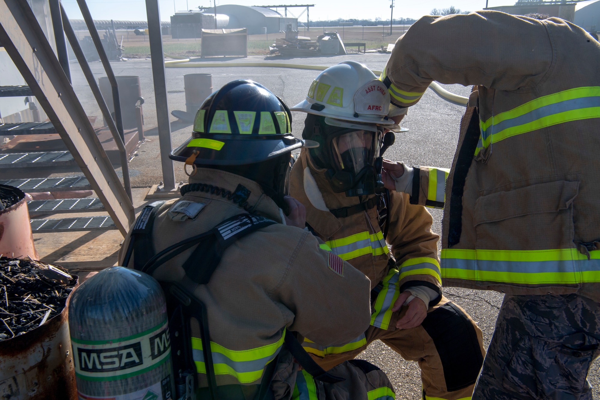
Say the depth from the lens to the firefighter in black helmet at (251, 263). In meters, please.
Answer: About 1.30 metres
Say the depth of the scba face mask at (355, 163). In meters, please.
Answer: About 1.97 metres
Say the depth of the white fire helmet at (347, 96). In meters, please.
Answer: About 2.00 metres
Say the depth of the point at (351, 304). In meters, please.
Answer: About 1.39 metres
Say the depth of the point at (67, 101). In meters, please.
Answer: About 2.42 metres
